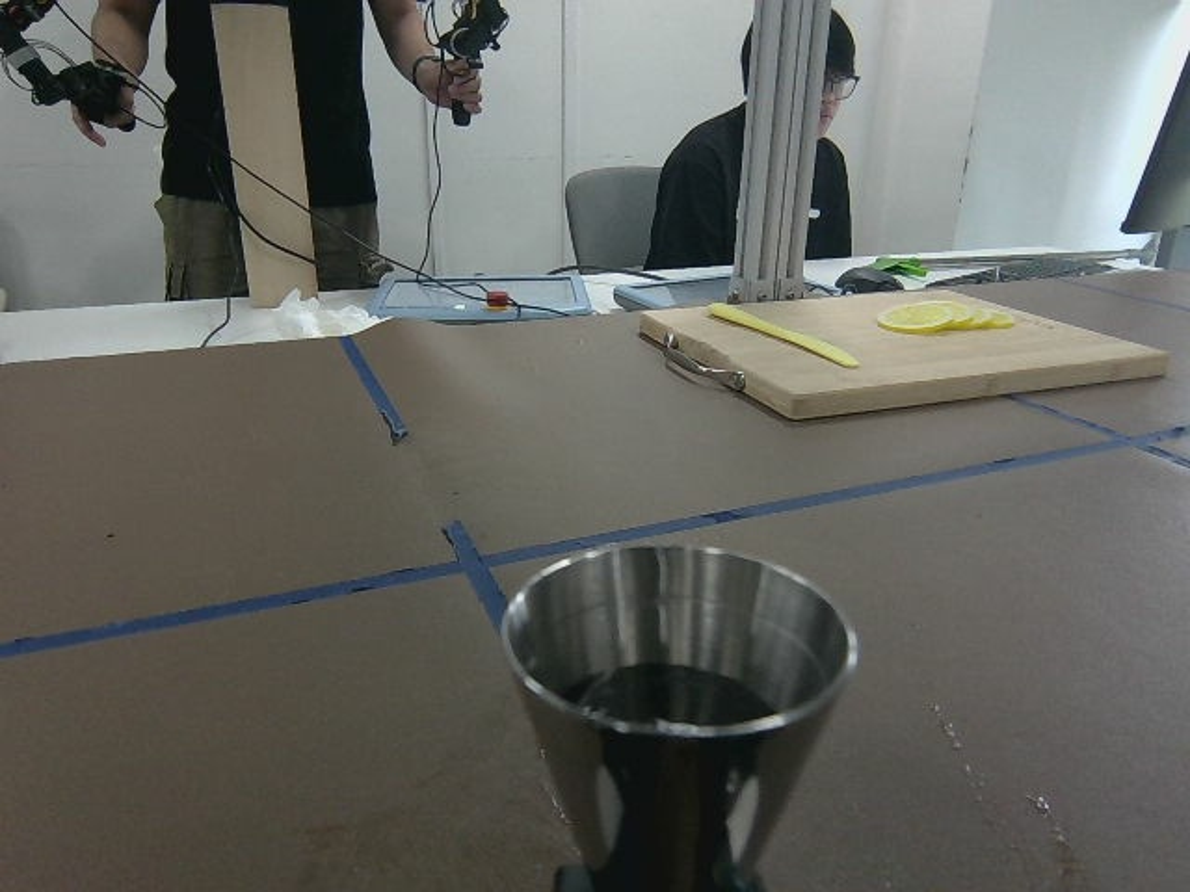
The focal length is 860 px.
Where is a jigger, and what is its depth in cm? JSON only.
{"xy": [679, 669], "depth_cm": 19.8}
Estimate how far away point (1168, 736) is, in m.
0.27
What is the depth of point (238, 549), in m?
0.38
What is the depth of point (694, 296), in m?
1.22
